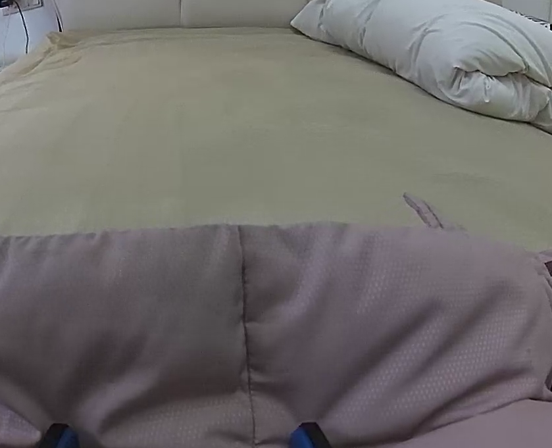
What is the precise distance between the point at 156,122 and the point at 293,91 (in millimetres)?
256

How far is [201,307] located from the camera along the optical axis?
0.12 metres

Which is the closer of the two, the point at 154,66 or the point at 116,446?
the point at 116,446

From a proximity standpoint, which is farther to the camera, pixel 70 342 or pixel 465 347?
pixel 465 347

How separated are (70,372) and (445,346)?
12.2 cm

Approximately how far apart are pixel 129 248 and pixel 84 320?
0.03 meters

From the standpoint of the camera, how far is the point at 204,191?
0.28 meters

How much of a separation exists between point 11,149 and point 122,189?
6.89 inches

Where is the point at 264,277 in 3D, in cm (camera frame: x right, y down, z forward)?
(-0.4, 1.7, 12.9)

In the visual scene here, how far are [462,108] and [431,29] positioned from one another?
0.17 m

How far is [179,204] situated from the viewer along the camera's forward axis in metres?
0.26

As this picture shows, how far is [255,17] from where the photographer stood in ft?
4.35

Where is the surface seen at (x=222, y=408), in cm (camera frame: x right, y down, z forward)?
(-1.5, 5.4, 11.0)

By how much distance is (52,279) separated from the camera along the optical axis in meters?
0.10

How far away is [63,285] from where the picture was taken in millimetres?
105

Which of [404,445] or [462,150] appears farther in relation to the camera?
[462,150]

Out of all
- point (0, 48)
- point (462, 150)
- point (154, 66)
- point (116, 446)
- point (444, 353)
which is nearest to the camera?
point (116, 446)

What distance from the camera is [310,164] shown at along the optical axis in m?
0.35

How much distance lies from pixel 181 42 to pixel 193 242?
107.4cm

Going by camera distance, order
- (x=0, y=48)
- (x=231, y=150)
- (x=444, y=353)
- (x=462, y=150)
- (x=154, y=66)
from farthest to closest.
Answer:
(x=0, y=48) → (x=154, y=66) → (x=462, y=150) → (x=231, y=150) → (x=444, y=353)

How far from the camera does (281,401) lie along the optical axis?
0.382ft

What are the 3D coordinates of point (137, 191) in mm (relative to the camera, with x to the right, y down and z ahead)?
(-97, -26, 277)

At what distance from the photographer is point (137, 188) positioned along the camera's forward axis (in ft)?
0.92
